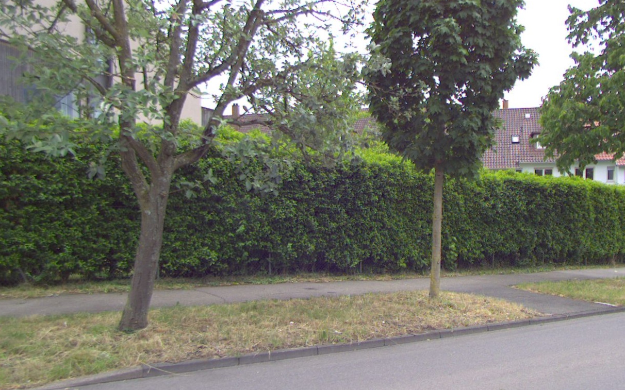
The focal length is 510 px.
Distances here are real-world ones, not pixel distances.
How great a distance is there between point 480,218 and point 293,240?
255 inches

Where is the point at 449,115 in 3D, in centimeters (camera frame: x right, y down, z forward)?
(218, -120, 802)

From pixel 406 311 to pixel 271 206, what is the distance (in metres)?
4.64

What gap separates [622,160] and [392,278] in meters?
32.7

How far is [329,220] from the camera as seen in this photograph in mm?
12031

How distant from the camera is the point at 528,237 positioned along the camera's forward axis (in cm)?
1597

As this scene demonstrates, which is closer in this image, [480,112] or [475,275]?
[480,112]

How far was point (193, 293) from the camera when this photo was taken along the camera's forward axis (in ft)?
29.2

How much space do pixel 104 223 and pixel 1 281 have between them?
76.2 inches

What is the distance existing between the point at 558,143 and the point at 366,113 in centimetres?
796

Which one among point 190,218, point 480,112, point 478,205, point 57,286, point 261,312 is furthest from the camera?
point 478,205

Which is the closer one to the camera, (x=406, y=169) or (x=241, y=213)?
(x=241, y=213)

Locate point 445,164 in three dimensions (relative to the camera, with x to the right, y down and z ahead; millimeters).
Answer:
(2197, -475, 8311)

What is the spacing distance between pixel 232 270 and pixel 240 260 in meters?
0.35

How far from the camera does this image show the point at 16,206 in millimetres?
8978

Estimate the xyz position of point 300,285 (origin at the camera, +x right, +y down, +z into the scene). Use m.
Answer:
(-0.22, 1.74, 10.05)

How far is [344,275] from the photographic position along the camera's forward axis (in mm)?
11898

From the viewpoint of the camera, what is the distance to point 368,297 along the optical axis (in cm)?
878

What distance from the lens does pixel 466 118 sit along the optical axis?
318 inches

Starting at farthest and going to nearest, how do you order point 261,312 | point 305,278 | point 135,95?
point 305,278 > point 261,312 > point 135,95

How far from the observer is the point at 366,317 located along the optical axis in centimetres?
725

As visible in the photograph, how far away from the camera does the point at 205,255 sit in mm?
10417

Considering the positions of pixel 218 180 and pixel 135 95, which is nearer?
pixel 135 95
